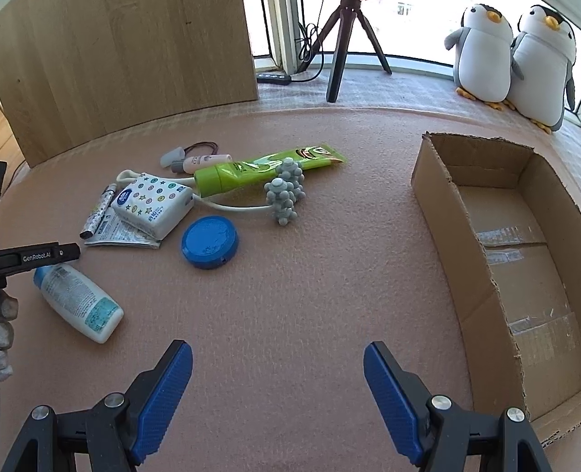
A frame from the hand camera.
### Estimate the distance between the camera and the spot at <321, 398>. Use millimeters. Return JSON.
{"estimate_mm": 163}

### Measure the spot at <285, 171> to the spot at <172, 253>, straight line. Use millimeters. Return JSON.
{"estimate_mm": 125}

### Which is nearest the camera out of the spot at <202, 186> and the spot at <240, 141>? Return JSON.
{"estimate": "spot at <202, 186>"}

